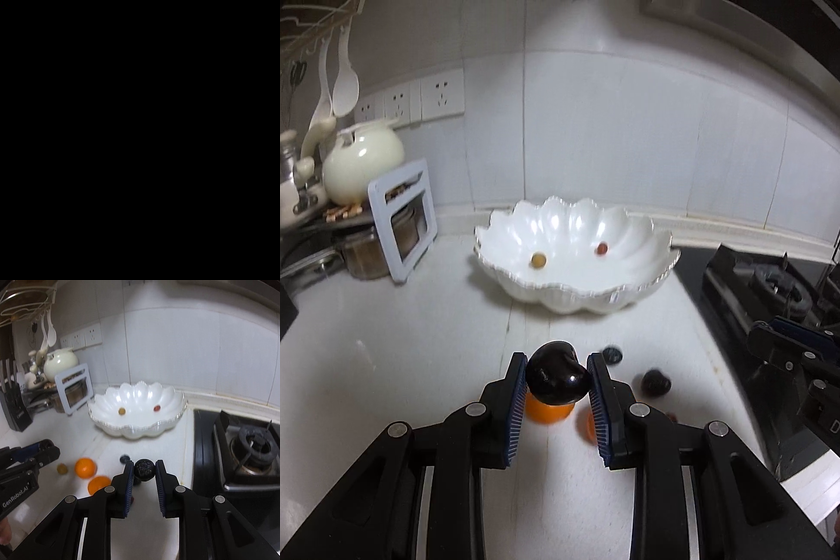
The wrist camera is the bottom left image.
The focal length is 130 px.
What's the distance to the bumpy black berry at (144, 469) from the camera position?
11 cm
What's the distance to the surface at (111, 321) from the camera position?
40 cm
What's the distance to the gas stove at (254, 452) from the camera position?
19 cm
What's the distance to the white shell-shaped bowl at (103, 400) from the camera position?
43 cm
